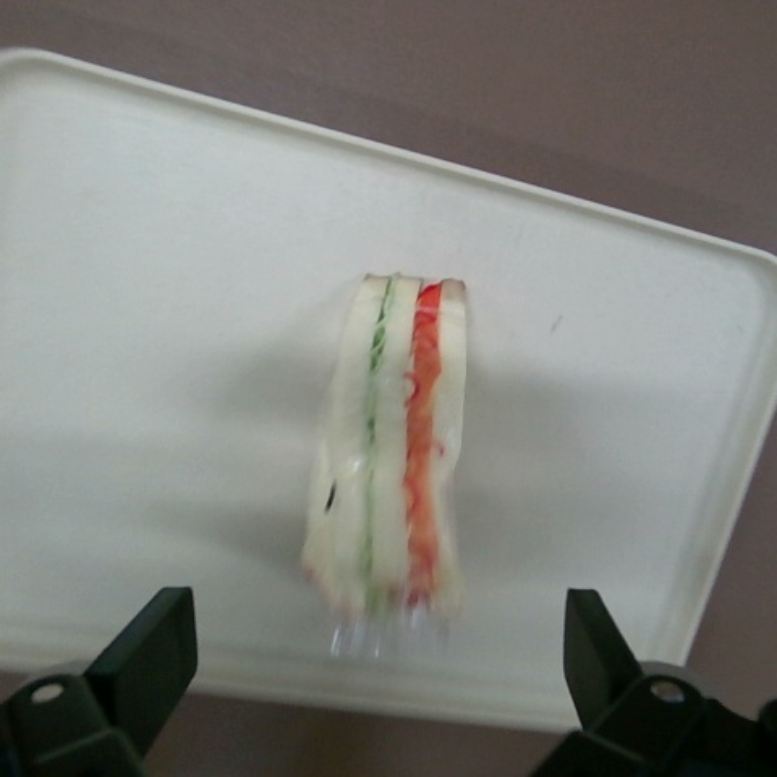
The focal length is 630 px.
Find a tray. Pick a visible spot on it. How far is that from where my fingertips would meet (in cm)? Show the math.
Where the fingertips would meet: at (385, 598), depth ≈ 16.3 cm
Tray: at (106, 324), depth ≈ 26.8 cm
Forward = object depth - fingertip depth = 26.8 - 16.3 = 10.5 cm
Right of the fingertips ≈ -12.7 cm
Down from the fingertips ≈ -8.3 cm
Total distance = sqrt(forward^2 + right^2 + down^2) = sqrt(10.5^2 + (-12.7)^2 + (-8.3)^2) = 18.5 cm
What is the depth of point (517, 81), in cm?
27.3
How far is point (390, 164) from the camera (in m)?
0.272
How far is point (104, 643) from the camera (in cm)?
29.9
